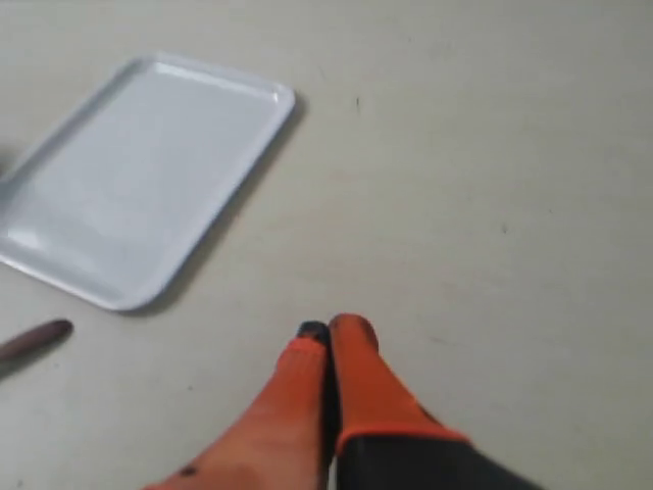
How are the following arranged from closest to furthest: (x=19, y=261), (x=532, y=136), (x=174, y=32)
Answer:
(x=19, y=261)
(x=532, y=136)
(x=174, y=32)

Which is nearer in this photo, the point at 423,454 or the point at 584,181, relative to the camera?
the point at 423,454

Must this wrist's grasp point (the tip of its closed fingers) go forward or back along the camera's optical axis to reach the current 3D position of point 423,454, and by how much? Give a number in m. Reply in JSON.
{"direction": "back", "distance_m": 0.055}

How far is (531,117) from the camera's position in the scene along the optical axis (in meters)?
0.44

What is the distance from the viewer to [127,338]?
34.8cm

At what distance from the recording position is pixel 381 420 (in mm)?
75

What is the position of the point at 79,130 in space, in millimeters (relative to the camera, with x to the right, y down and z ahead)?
(-227, -87, 469)

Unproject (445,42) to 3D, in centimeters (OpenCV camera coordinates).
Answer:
(12.0, -18.1, 50.5)

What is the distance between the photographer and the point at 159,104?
48.3 centimetres

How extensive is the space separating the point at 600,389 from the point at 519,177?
16.7 centimetres

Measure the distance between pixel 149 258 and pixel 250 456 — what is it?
339 mm

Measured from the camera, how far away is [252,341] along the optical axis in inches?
13.42

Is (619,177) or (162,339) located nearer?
(162,339)

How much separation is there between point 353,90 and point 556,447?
1.089 feet

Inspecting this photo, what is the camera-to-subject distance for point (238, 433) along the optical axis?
7.3cm

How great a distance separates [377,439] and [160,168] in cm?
40.1

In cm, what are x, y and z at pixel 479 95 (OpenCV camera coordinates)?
(14.0, -11.6, 45.8)

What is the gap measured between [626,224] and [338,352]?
1.145ft

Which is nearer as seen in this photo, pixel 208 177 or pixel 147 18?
pixel 208 177

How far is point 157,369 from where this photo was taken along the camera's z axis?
0.34 meters

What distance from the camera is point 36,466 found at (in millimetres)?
305

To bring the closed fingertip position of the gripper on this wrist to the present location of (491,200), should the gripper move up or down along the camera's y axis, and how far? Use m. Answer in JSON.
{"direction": "up", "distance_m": 0.052}

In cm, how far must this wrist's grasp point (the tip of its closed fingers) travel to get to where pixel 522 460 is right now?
22.8

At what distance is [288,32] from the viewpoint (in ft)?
1.76

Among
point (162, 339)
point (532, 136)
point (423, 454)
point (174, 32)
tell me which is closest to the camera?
point (423, 454)

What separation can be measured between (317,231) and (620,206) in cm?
22.7

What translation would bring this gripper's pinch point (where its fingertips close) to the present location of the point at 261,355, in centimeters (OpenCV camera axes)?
(-4.4, 5.4, 21.5)
